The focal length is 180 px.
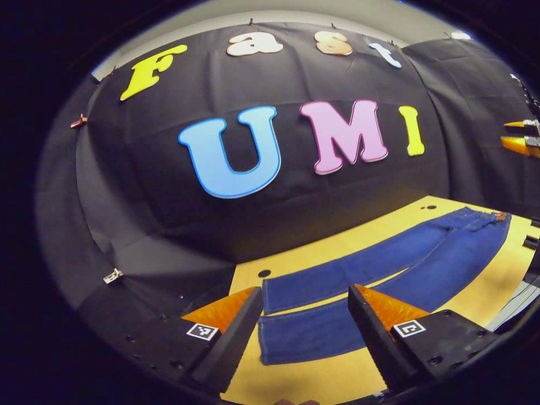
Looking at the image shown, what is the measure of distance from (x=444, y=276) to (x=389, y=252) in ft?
0.751

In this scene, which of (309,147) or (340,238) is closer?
(309,147)

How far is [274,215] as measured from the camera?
2.132 feet

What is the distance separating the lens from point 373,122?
54.6cm

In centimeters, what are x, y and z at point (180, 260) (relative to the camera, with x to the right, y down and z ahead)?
(-37.2, 25.8, 63.3)

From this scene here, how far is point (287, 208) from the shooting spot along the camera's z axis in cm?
64.3

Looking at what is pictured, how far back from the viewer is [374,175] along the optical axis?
626 millimetres

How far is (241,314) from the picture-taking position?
0.315ft

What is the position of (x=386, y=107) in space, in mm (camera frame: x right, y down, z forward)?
(467, -471, 543)

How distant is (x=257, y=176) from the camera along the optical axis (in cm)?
56.9

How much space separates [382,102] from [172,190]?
0.908m

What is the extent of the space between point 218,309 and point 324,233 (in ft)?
2.196

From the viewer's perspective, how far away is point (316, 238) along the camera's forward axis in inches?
28.29

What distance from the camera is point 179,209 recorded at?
1.936 feet

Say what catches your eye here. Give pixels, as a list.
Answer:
- yellow-tan table (484,292)

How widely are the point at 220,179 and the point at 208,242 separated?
0.925ft

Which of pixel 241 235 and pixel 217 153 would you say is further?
pixel 241 235
